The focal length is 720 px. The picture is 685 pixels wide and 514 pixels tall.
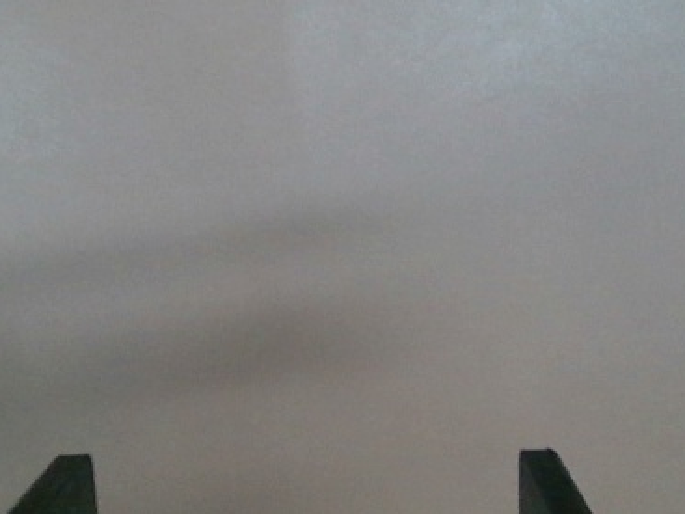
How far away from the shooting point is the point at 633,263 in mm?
563

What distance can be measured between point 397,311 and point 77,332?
267mm

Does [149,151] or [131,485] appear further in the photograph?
[131,485]

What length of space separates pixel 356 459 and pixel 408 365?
0.303ft

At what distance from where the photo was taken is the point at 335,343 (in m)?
0.596

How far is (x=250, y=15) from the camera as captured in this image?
547 millimetres

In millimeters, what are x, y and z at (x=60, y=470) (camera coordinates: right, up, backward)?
(-55, -41, -144)

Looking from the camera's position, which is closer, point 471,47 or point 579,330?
point 471,47

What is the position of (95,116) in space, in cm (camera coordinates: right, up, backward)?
(-19.7, 11.3, -57.2)

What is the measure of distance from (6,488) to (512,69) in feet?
1.820

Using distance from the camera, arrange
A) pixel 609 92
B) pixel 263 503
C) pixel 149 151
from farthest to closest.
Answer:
pixel 263 503 → pixel 149 151 → pixel 609 92

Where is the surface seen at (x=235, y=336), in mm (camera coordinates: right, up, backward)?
(-87, -64, -602)

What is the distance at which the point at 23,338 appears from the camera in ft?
2.023

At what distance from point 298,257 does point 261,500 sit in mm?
213

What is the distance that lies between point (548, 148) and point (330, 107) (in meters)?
0.172

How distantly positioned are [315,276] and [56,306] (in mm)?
219

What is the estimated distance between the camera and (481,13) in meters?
0.532

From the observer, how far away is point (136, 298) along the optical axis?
60.2 centimetres

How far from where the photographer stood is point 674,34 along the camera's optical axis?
524mm

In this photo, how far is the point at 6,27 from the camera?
563 mm

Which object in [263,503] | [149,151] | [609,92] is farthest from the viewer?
[263,503]

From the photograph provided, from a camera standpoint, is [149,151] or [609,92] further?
[149,151]

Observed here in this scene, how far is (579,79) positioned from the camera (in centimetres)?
53.7
